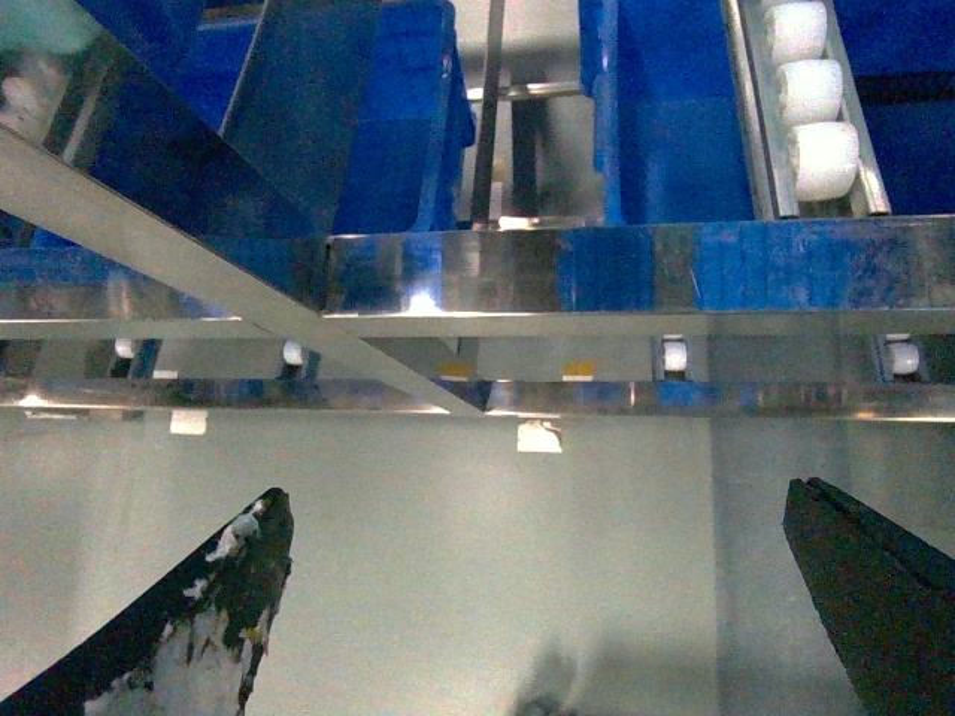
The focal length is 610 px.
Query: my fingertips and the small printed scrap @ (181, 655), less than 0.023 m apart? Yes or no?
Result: no
